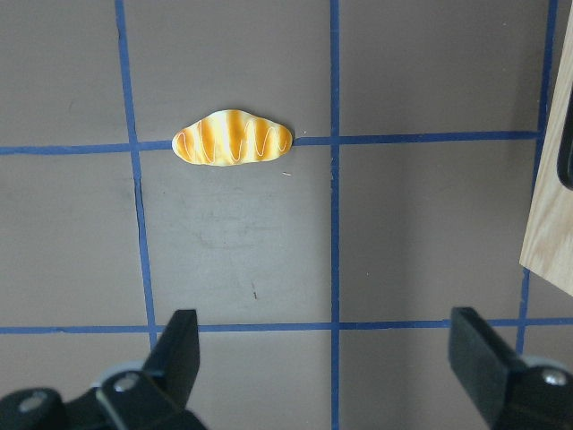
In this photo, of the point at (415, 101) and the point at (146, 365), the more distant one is the point at (415, 101).
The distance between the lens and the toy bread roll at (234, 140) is 46.9 cm.
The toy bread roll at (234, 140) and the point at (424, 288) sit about 30.2 cm from each other.
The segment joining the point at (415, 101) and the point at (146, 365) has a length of 44.9 cm.
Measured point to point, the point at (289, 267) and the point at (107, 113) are 28.7 cm apart.
